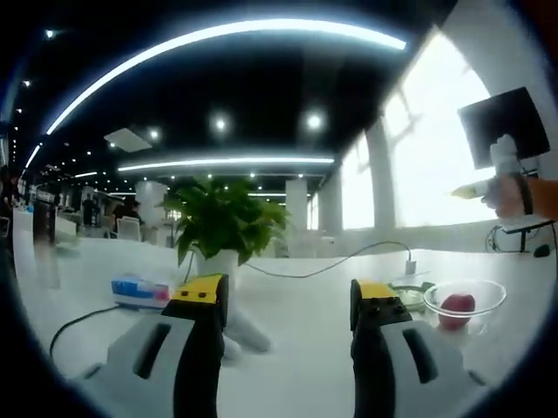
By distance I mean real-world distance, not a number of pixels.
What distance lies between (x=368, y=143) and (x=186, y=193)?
3270 millimetres

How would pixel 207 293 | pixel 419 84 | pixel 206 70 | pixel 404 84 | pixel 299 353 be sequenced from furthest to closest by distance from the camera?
pixel 206 70 > pixel 404 84 > pixel 419 84 > pixel 299 353 > pixel 207 293

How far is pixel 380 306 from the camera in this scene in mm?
68

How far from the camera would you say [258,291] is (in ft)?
1.58

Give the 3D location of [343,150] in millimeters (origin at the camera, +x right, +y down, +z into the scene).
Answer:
(1395, -1216, 4169)

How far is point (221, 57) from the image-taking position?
181.9 cm

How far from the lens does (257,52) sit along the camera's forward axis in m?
1.81

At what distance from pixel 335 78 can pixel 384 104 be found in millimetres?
871

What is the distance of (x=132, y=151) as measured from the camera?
2.93m

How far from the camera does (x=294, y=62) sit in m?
2.00

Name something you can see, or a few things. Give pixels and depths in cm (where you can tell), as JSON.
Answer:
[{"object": "potted plant", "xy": [222, 228], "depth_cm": 39.9}, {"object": "clear bowl", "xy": [463, 304]}]

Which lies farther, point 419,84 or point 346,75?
point 346,75

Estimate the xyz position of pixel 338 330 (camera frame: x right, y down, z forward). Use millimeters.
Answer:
(91, 225, 251)

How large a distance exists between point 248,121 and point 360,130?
7.396 ft

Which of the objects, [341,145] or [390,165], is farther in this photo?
[341,145]

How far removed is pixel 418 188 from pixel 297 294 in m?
1.94

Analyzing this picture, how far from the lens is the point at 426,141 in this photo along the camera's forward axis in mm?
1491

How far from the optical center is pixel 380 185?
8.414 ft
